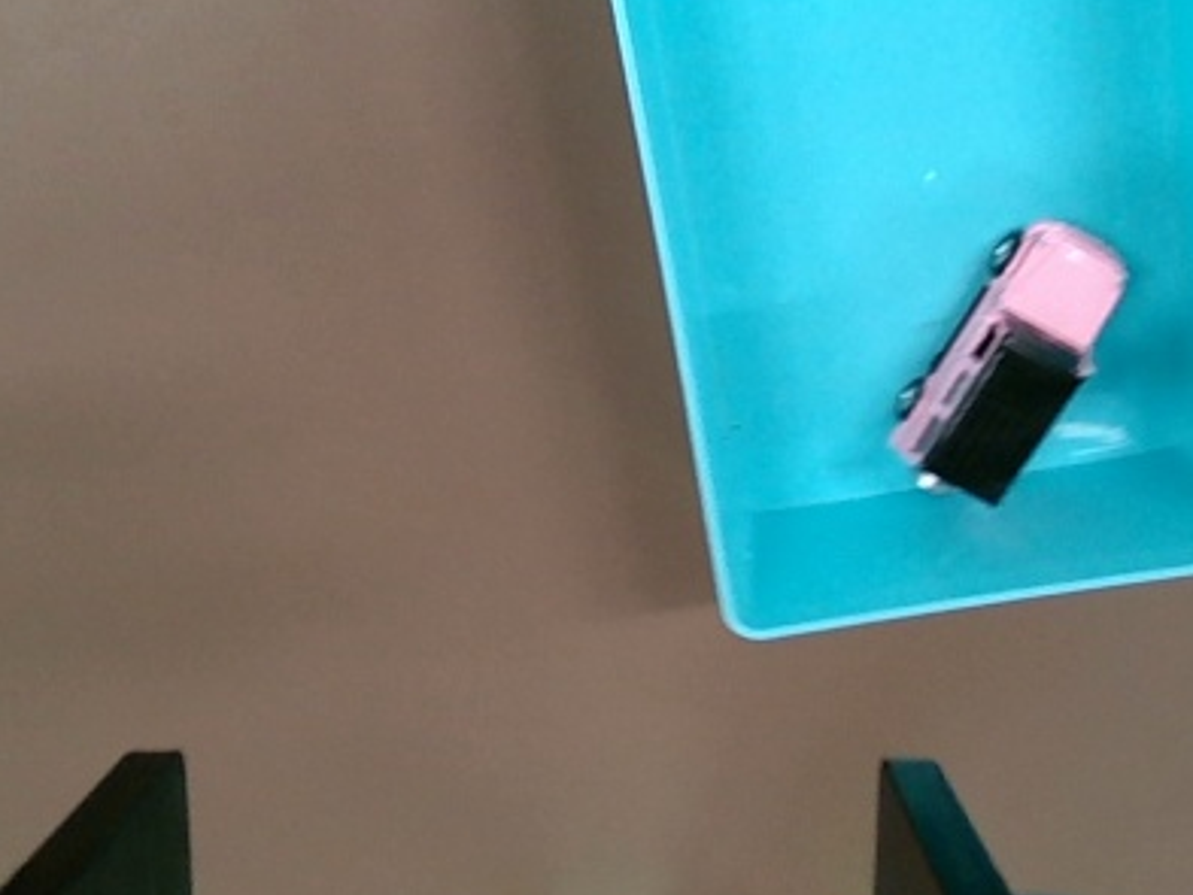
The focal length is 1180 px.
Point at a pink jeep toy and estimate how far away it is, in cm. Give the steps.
Position in the image: (1018, 359)
Edge pixels: (929, 486), (1091, 237)
Size in the image = √((1091 − 929)² + (486 − 237)²) = 297 px
True size ≈ 12.6 cm
Depth = focal length × true size ÷ size in the image = 1180 × 12.6 ÷ 297 = 50.1 cm
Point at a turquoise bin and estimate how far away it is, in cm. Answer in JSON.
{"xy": [942, 4], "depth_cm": 51.1}
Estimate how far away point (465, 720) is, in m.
0.632
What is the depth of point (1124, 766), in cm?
62.3
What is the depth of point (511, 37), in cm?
52.9
